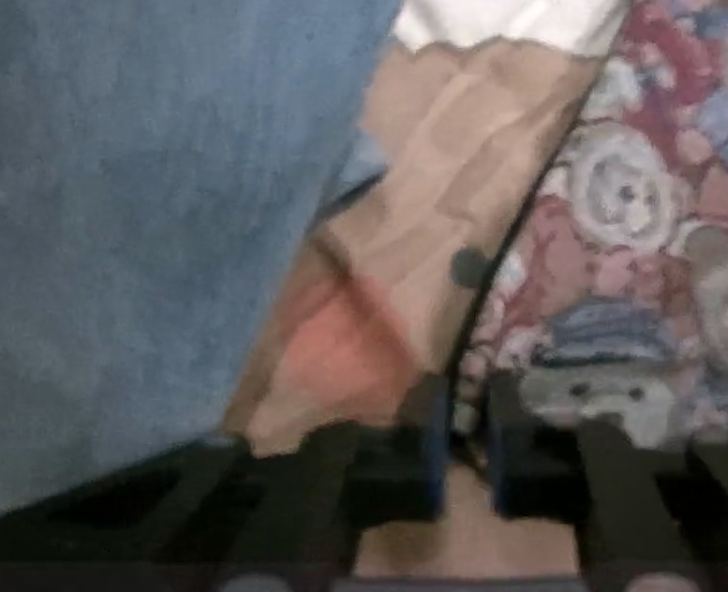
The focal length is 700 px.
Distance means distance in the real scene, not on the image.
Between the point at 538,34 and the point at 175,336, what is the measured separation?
0.506 feet

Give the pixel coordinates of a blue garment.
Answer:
[27, 53]

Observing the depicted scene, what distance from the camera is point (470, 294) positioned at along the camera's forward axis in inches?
6.97

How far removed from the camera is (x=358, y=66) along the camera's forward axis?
10.4cm

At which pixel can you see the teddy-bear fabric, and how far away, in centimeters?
(664,241), 17.6 centimeters

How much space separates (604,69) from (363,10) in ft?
0.38

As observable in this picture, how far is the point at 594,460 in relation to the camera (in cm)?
9.0

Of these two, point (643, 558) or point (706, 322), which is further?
point (706, 322)

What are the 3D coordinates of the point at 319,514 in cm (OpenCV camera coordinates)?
(-0.6, 2.6, 7.9)

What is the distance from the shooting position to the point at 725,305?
17.3 centimetres

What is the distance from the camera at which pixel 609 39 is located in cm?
20.3

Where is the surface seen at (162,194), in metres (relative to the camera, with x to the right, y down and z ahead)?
(-0.027, -0.013, 0.089)

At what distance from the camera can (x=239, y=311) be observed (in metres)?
0.11

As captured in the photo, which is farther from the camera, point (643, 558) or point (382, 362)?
point (382, 362)

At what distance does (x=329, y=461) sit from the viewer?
9.6cm

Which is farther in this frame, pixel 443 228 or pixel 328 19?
pixel 443 228

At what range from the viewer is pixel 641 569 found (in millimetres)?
61

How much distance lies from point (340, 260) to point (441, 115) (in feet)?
0.17

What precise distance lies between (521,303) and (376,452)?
3.06 inches
